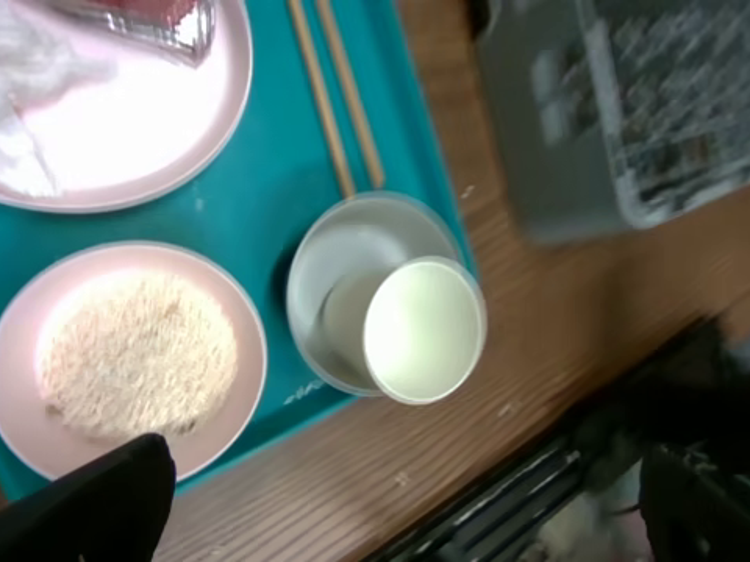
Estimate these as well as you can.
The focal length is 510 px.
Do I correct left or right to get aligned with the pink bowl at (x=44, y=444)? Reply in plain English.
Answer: To bring the tool in line with the pink bowl at (x=44, y=444), nudge it left.
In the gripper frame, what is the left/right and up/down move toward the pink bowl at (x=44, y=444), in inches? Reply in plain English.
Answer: The in-plane displacement from the gripper axis to the pink bowl at (x=44, y=444) amounts to 6.8 in to the left and 4.0 in down.
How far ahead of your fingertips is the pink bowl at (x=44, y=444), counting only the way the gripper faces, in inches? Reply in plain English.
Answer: Along the gripper's pointing direction, the pink bowl at (x=44, y=444) lies ahead of the fingertips by 4.3 in.
